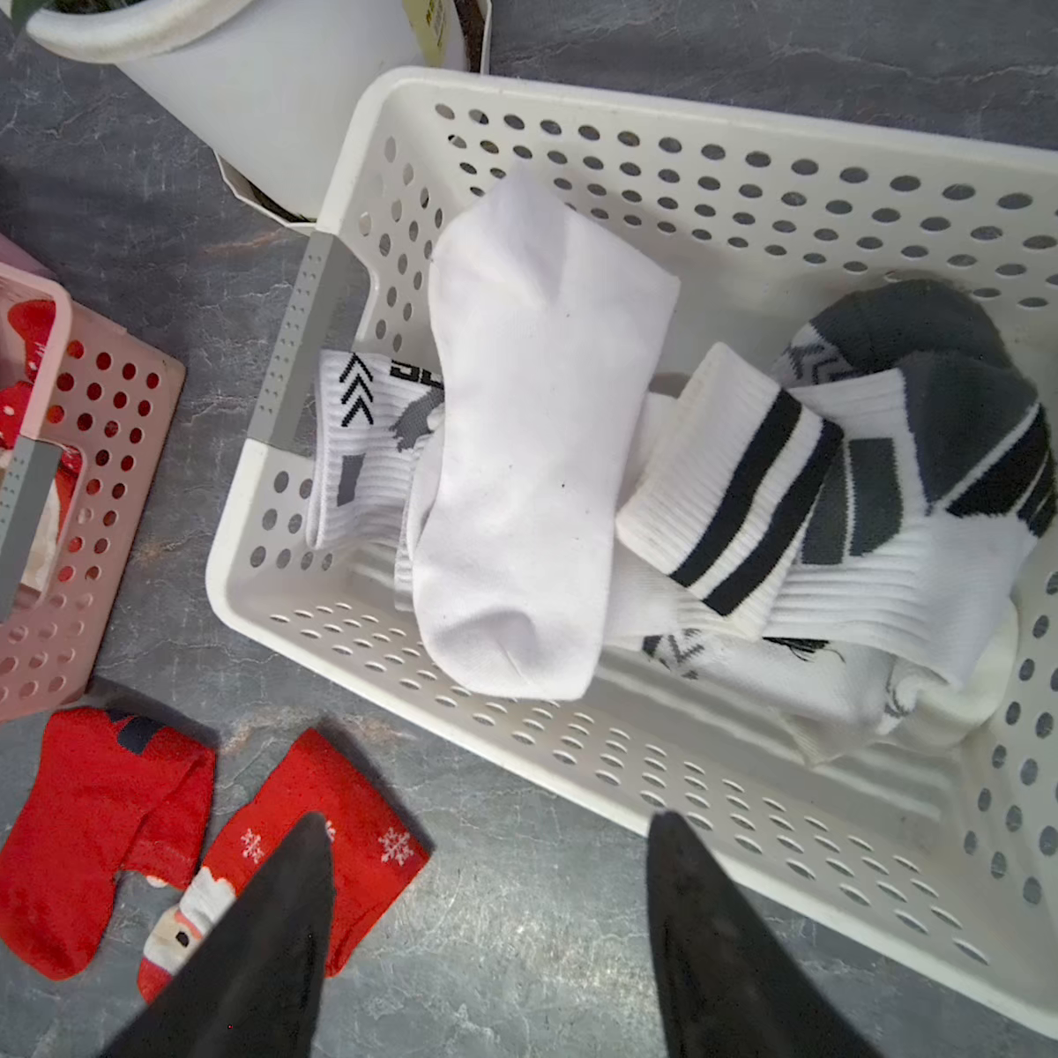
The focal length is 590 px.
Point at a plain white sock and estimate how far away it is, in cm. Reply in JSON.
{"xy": [547, 299], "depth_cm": 20.9}
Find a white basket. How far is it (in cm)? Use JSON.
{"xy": [1011, 865], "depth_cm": 18.1}
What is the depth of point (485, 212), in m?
0.196
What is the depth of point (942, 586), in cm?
17.9
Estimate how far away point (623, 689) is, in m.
0.257
